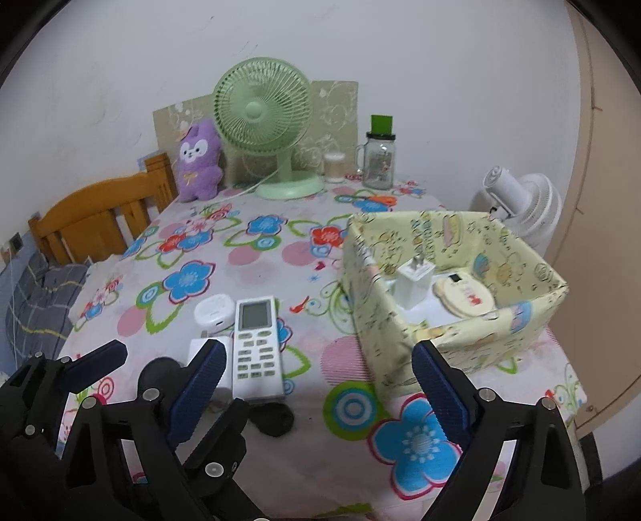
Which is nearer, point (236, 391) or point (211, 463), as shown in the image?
point (211, 463)

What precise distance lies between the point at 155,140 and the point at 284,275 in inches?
25.17

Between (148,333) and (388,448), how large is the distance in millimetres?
289

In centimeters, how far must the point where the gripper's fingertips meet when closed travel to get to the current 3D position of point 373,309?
5.4

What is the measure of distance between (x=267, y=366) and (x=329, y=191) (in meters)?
0.462

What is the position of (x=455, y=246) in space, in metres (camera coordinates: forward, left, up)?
(0.268, -0.168, 0.035)

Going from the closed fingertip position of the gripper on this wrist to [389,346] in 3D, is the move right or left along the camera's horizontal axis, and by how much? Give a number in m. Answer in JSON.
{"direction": "right", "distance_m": 0.042}

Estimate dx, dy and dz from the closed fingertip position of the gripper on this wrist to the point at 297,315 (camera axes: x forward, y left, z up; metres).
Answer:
(0.140, 0.025, -0.009)

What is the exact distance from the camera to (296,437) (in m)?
0.166

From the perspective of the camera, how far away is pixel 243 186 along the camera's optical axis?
2.062ft

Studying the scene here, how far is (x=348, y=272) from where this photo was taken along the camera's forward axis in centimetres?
24.8

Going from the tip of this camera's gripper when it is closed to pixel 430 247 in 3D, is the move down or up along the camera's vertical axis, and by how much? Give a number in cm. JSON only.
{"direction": "up", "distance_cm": 6.8}

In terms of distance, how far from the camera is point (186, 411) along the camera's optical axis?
0.068 m

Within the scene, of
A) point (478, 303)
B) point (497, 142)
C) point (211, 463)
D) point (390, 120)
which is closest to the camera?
point (211, 463)

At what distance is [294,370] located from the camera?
0.217 metres

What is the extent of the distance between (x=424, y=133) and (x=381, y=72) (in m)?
0.224

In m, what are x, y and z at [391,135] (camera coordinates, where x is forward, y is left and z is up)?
(0.487, -0.168, 0.321)

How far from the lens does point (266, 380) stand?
7.45 inches

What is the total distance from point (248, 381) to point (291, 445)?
0.212 ft

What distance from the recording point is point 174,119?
0.515 meters

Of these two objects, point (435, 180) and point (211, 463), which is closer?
point (211, 463)

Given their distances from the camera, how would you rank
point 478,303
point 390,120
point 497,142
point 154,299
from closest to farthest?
point 478,303
point 154,299
point 390,120
point 497,142

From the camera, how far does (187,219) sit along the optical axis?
19.53 inches

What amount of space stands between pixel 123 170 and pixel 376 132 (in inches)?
30.78

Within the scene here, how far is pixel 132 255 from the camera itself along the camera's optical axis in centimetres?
39.3

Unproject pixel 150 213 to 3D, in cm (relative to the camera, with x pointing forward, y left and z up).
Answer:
(67.4, 56.6, 20.7)

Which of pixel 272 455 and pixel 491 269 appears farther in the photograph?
pixel 491 269
